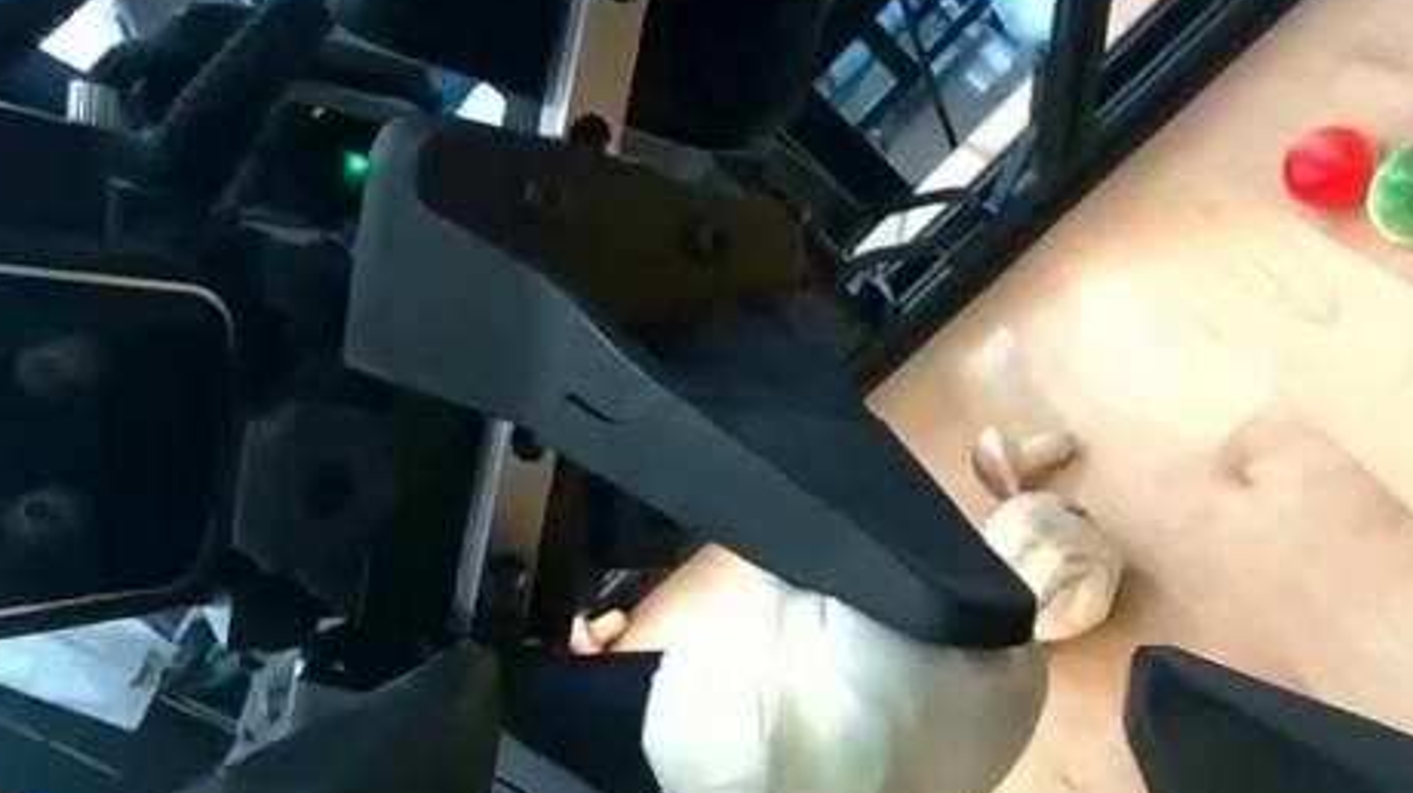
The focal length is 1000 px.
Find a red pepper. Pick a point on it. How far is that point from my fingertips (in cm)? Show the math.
Where the fingertips would meet: pixel (837, 691), depth ≈ 11.0 cm
Red pepper: pixel (1334, 155), depth ≈ 33.0 cm
Ahead = object depth - fingertip depth = 33.0 - 11.0 = 22.0 cm
Right of the fingertips ≈ 18.7 cm
Down from the fingertips ≈ -14.0 cm
Distance = √(ahead² + right² + down²) = √(22.0² + 18.7² + (-14.0)²) = 32.1 cm
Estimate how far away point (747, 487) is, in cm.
9.0
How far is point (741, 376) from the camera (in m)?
0.110
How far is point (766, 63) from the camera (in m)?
0.142
